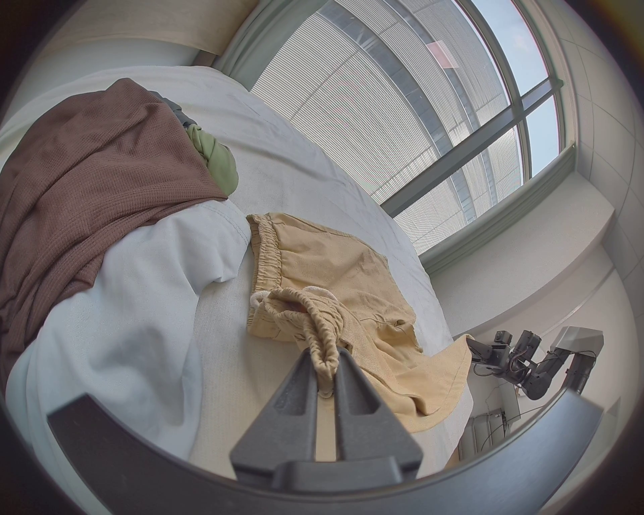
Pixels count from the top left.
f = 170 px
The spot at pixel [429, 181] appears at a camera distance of 117.5 centimeters.
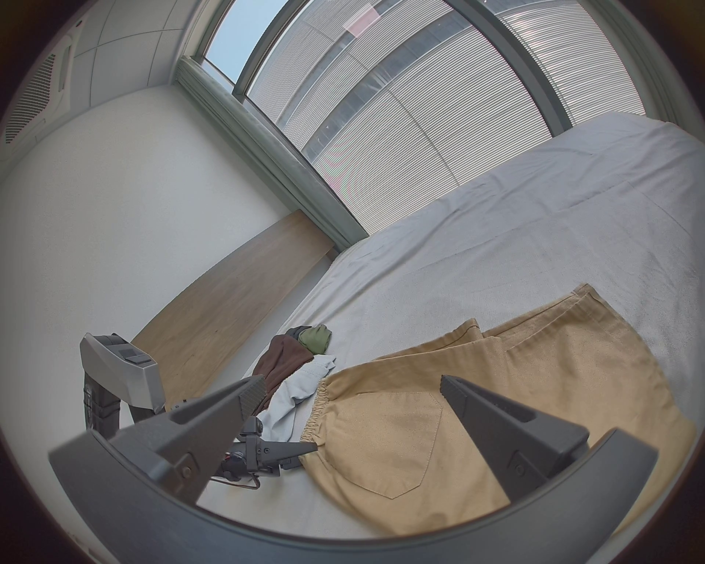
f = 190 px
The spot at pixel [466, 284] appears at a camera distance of 31.7 centimeters.
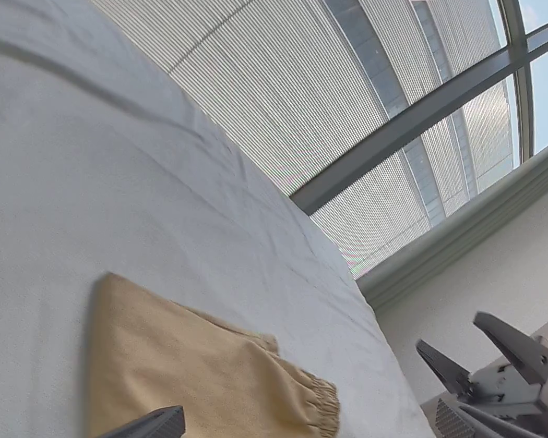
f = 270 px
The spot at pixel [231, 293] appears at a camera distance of 33.9 centimeters.
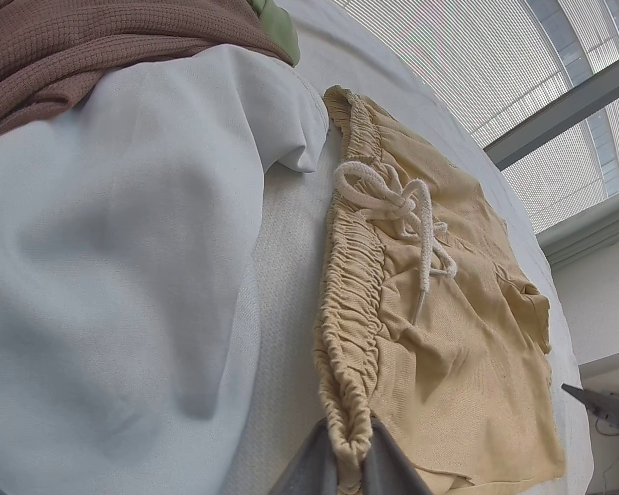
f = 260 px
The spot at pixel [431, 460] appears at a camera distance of 9.8 centimeters.
